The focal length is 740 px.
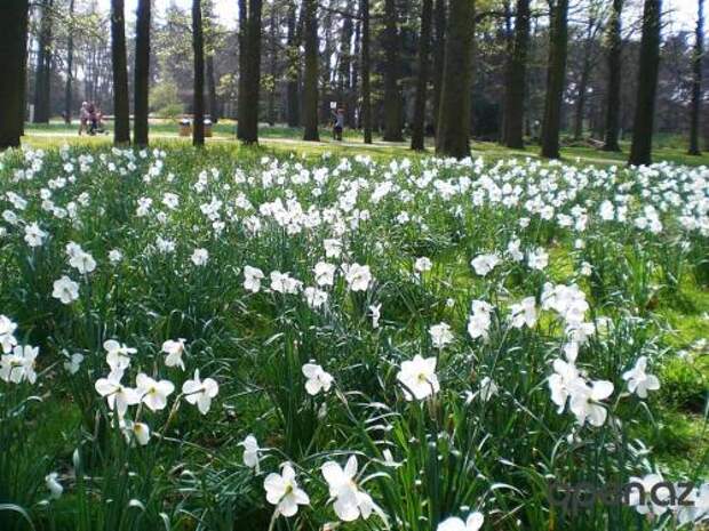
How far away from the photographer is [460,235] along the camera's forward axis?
18.9 feet

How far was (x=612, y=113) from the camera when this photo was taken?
2900cm

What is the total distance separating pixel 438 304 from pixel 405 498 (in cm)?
203

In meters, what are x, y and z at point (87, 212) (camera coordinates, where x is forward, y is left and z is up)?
(5.21, 1.89, 0.37)

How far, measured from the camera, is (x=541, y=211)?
568 centimetres

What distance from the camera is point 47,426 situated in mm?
2605

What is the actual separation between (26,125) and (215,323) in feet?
122

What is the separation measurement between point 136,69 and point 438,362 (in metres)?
15.4

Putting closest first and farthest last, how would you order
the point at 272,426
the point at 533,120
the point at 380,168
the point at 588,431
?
the point at 588,431 < the point at 272,426 < the point at 380,168 < the point at 533,120

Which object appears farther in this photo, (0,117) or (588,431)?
(0,117)

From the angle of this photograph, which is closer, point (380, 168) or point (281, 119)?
point (380, 168)

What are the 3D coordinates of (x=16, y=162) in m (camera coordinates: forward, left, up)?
(9.10, 4.17, 1.27)

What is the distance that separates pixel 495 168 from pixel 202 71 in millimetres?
10786

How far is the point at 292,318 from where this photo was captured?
304 centimetres

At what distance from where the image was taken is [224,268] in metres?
3.76

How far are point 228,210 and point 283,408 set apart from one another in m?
2.75

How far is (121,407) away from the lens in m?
1.77

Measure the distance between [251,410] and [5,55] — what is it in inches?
468

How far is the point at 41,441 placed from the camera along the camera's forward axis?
7.96ft

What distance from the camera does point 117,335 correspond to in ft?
10.0

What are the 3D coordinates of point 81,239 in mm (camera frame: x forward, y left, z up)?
(4816, 1783, 172)

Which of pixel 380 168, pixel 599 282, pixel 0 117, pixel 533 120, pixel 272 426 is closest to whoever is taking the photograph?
pixel 272 426

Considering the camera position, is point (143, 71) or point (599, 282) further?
point (143, 71)
